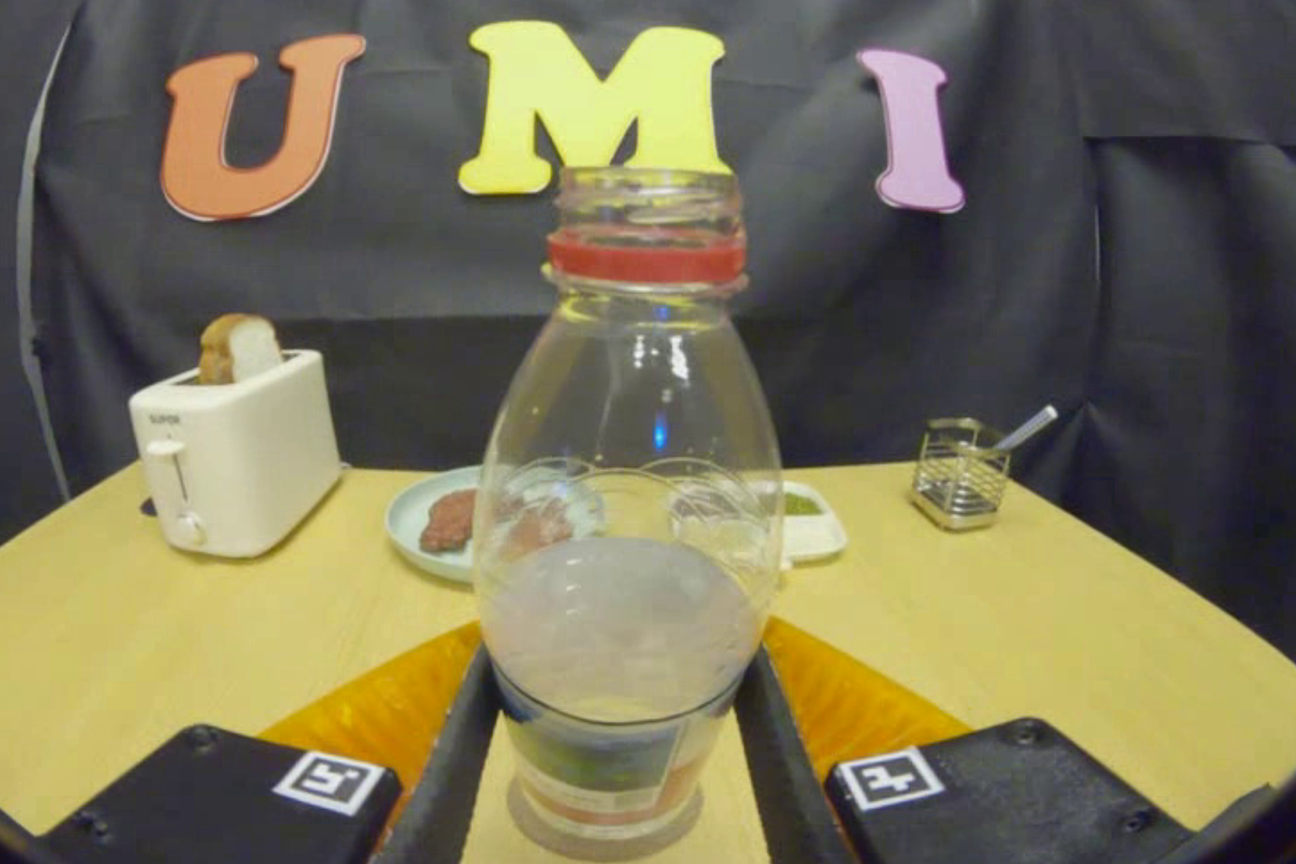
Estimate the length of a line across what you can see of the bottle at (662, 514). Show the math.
Real size ≈ 5.4 cm
Edge pixels: (478, 505), (780, 521)
Size in the image = √((780 - 478)² + (521 - 505)²) = 302 px
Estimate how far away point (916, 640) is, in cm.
35.3
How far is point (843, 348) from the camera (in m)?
0.780
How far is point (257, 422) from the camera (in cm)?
42.2
